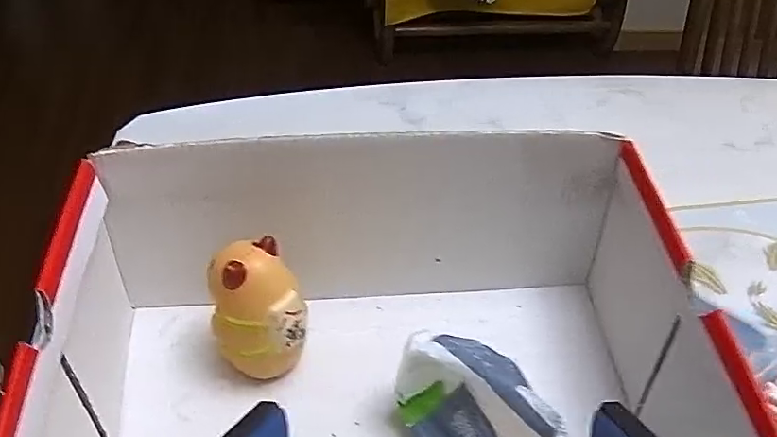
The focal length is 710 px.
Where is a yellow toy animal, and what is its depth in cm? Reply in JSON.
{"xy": [261, 309], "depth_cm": 32.6}
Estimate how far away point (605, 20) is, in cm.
216.2
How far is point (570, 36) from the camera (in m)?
2.229
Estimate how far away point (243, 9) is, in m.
2.376
